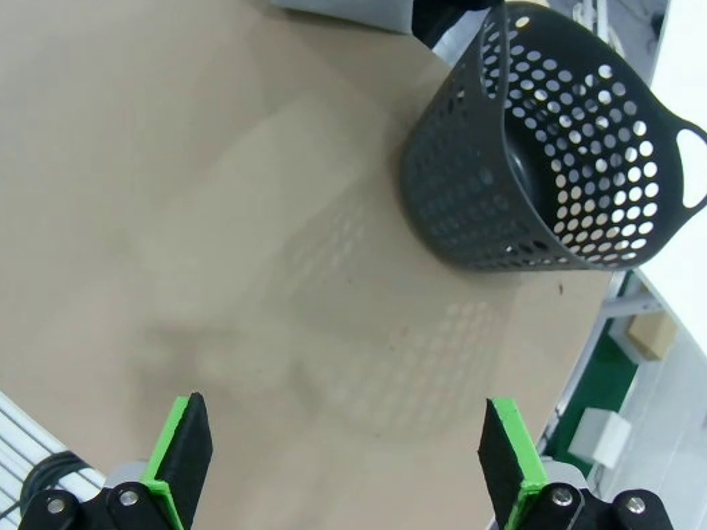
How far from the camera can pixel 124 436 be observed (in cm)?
38.3

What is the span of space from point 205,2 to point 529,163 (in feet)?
1.415

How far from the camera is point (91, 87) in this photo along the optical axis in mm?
418

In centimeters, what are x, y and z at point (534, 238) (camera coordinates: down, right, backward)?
(-2.0, 13.6, -34.7)

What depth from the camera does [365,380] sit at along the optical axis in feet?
1.532

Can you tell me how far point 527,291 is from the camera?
21.67 inches

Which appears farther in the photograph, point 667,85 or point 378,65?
point 667,85

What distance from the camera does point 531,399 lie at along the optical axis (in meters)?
0.532

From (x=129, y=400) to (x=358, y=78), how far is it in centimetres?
41.1

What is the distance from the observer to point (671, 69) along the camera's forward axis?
83.4 cm

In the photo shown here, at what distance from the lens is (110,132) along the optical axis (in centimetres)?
41.9

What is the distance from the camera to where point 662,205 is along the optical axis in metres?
0.402

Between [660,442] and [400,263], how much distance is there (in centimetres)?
136.7

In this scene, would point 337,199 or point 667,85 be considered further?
point 667,85

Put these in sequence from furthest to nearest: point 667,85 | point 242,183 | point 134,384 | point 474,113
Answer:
point 667,85
point 242,183
point 134,384
point 474,113

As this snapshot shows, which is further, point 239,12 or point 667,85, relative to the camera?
point 667,85

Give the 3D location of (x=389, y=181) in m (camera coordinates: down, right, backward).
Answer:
(-0.089, 0.039, -0.510)

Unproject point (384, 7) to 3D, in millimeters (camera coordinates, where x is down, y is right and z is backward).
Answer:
(-296, 36, -501)

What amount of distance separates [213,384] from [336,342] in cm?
12.3

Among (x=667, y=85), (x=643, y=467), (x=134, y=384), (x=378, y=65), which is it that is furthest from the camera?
(x=643, y=467)

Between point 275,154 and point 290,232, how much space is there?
0.081 meters

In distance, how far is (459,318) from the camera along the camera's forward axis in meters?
0.513

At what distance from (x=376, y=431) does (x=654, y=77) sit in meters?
0.865
